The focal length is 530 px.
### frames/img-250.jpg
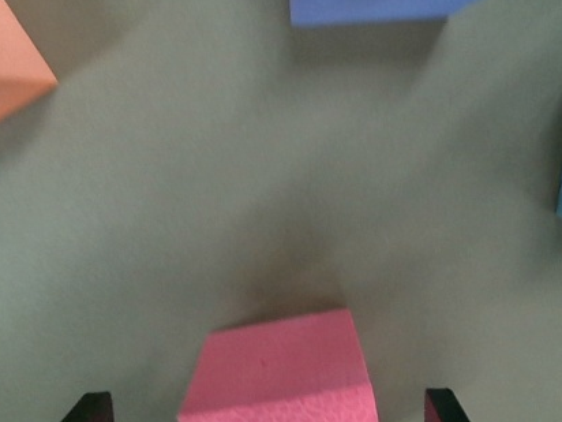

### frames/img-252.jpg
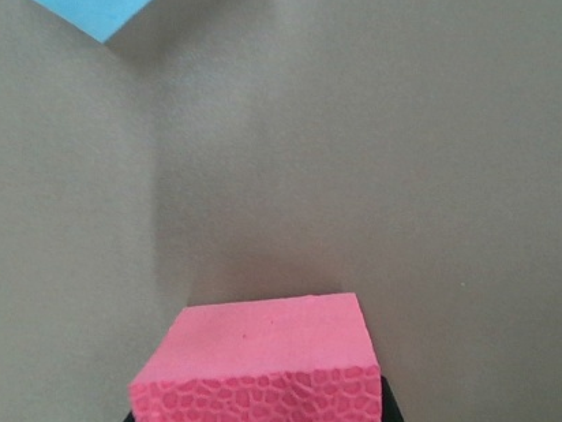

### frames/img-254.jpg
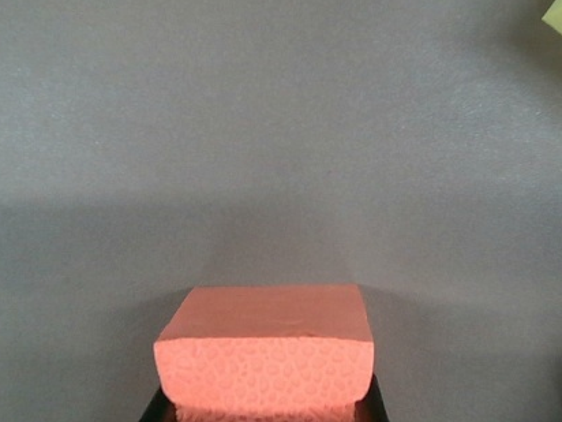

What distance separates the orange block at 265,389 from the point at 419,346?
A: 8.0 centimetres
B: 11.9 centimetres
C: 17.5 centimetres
A

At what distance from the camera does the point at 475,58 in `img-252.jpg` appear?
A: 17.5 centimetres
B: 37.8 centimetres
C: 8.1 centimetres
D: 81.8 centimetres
A

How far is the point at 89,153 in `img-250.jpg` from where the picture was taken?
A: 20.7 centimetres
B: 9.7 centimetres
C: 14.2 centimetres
A

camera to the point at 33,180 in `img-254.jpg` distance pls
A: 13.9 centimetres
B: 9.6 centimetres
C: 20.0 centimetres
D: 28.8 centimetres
C

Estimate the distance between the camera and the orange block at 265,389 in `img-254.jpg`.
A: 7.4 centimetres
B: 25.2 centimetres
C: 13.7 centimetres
C

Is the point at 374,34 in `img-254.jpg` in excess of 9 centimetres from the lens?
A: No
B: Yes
B

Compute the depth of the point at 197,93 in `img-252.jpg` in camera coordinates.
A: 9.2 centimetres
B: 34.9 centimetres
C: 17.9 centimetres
C

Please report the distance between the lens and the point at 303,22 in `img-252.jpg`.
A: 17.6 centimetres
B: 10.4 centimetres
A

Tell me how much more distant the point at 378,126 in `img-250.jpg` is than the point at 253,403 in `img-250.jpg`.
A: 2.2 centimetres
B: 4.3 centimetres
B

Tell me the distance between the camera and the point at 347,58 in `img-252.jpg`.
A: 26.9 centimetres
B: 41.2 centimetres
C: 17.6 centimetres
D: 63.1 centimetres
C

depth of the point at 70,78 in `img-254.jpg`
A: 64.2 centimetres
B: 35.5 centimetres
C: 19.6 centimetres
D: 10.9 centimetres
C

